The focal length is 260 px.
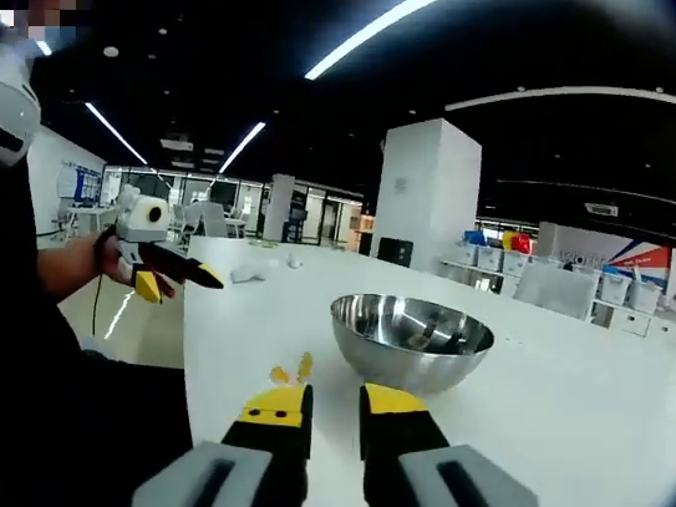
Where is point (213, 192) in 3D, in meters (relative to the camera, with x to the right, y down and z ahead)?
(-3.209, -1.591, 6.120)

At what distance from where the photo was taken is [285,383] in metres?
0.272

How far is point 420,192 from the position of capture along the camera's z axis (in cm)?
315.7

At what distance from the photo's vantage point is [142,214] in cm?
29.3

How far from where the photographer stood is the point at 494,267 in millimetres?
2329

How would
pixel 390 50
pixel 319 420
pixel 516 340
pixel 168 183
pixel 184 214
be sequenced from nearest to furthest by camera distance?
pixel 319 420 < pixel 516 340 < pixel 390 50 < pixel 184 214 < pixel 168 183

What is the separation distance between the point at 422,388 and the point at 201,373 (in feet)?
0.801

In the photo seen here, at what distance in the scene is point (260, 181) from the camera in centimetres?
633.2

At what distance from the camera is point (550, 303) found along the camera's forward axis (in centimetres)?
109.5

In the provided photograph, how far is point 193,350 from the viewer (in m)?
0.295

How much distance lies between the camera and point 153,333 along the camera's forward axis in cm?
172.9

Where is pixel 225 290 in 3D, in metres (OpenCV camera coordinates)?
(-0.267, 0.088, 0.581)

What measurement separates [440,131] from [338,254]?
2.364 metres

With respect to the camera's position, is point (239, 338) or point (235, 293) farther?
point (235, 293)

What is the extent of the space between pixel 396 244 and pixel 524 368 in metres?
2.810

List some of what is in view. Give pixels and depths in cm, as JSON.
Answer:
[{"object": "white square pillar", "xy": [423, 189], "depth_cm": 310.8}]

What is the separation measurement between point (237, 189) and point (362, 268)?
19.181 ft
